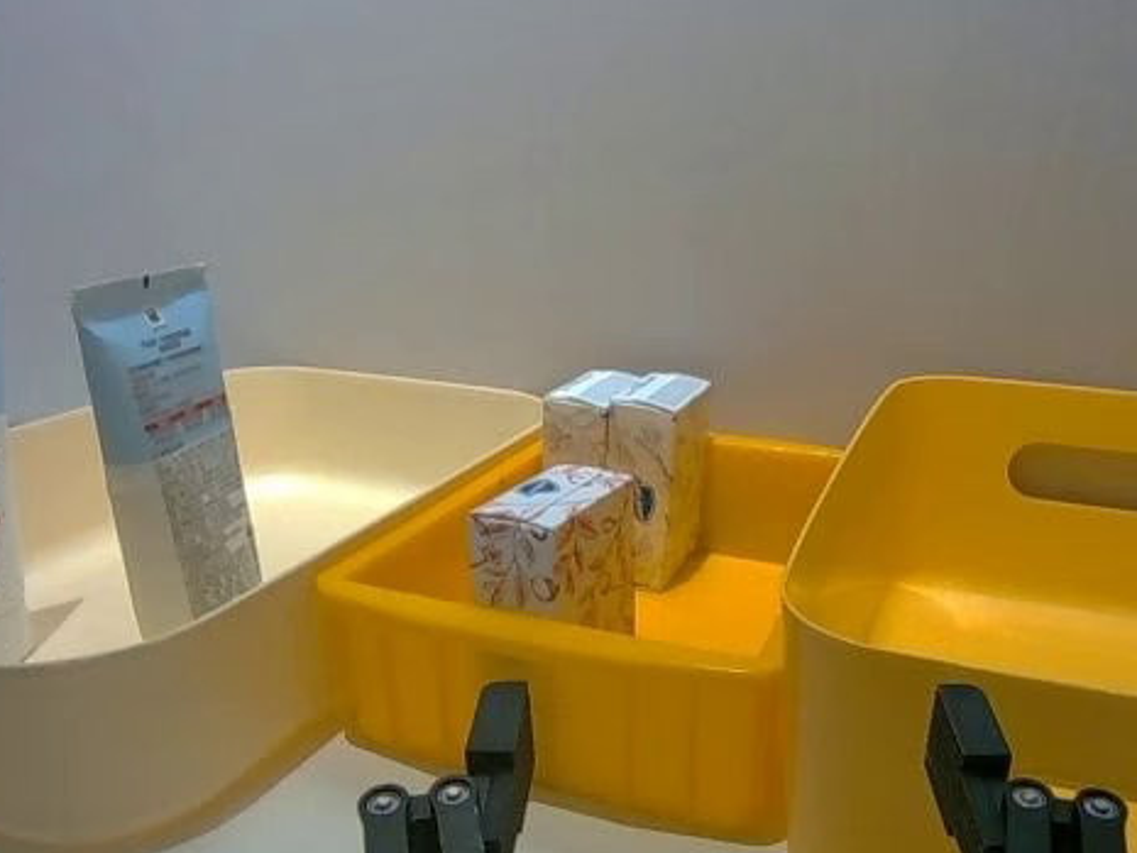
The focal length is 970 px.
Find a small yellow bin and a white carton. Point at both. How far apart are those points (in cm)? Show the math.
Small yellow bin: at (661, 724), depth ~ 32.5 cm
White carton: at (661, 414), depth ~ 46.6 cm
Offset across the image ~ 12.1 cm
Depth offset = 46.6 - 32.5 = 14.1 cm
Total distance = sqrt(offset across the image**2 + depth offset**2) = sqrt(12.1**2 + 14.1**2) = 18.6 cm
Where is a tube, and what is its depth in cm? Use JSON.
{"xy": [145, 328], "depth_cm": 35.1}
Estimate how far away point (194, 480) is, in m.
0.370
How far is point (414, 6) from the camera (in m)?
0.516
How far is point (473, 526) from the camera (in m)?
0.335
